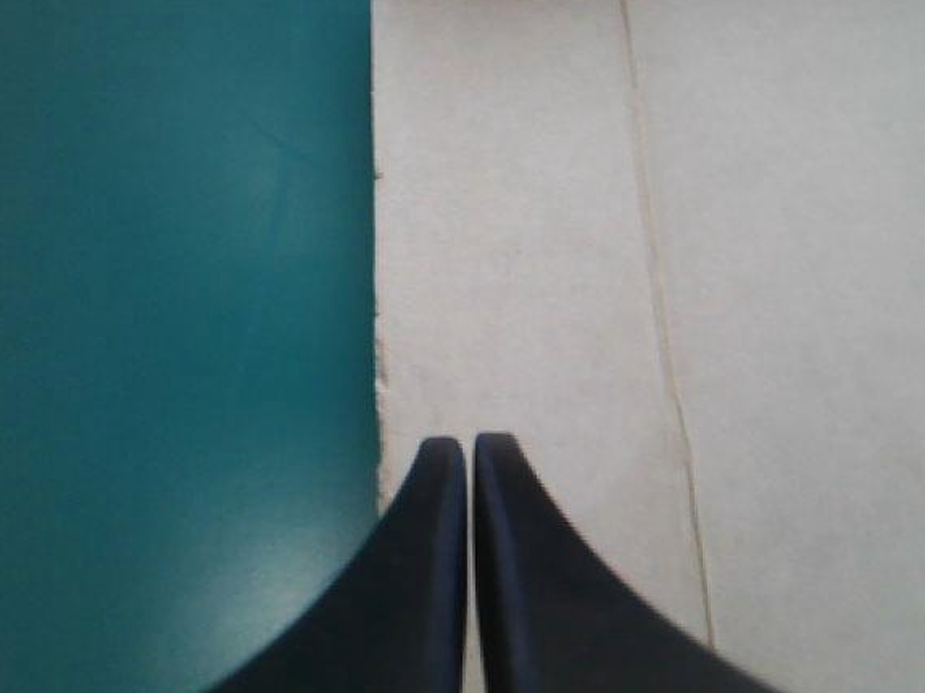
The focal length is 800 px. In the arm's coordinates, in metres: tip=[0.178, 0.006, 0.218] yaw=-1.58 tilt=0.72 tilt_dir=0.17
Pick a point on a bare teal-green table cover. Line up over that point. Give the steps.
Bare teal-green table cover: at (145, 258)
Where the gripper would land: (541, 530)
Gap right in the picture: about -0.150 m
Gap up in the picture: about 0.109 m
Picture right, in the arm's axes = (cos(yaw), sin(yaw)) = (cos(-1.58), sin(-1.58)) = (-0.009, -1.000)
Picture up, in the arm's axes = (-sin(yaw), cos(yaw)) = (1.000, -0.009)
Move = gap right * picture right + gap up * picture up = -0.150 * (-0.009, -1.000) + 0.109 * (1.000, -0.009) = (0.110, 0.149) m
Goal = tip + move = (0.178, 0.006) + (0.110, 0.149) = (0.288, 0.155) m
Length of the move = sqrt(0.110^2 + 0.149^2) = 0.185 m
Already lined up (within 0.02 m)? 0.185 >= 0.02, so no
